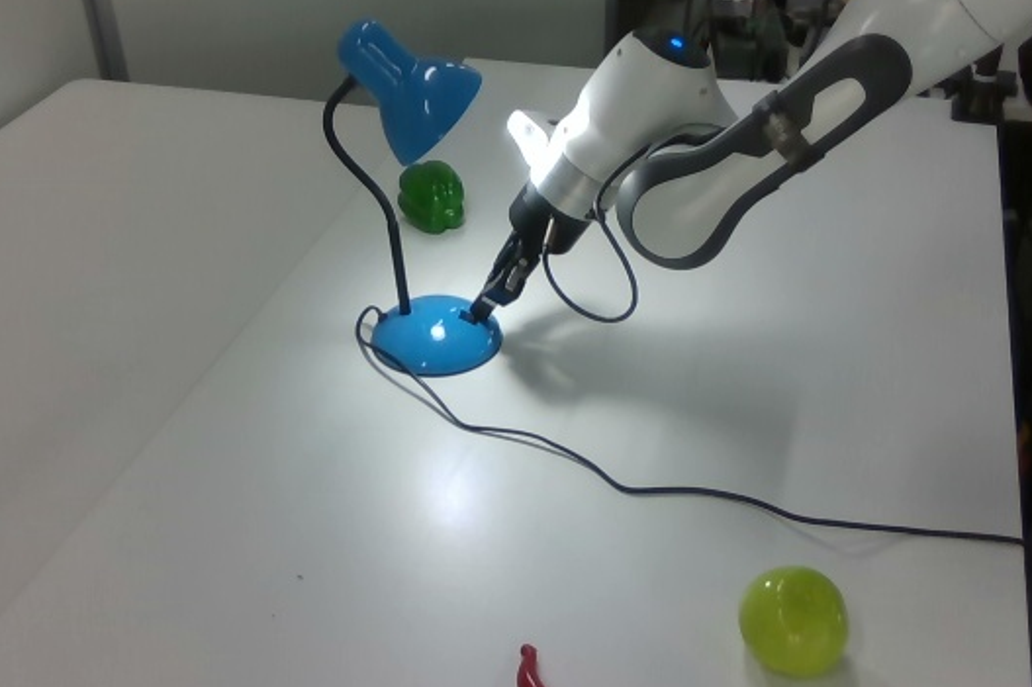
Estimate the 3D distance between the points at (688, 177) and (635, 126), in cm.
9.9
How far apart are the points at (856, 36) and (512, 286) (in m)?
0.398
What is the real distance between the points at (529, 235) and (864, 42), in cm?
36.2
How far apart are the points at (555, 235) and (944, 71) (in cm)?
37.2
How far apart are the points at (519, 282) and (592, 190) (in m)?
0.149
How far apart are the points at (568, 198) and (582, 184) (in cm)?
2.0
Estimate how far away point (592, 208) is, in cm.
110.8
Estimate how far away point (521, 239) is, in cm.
115.0
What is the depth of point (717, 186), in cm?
96.0
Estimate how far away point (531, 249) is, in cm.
115.1
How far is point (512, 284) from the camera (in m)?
1.161
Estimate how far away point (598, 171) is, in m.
1.077
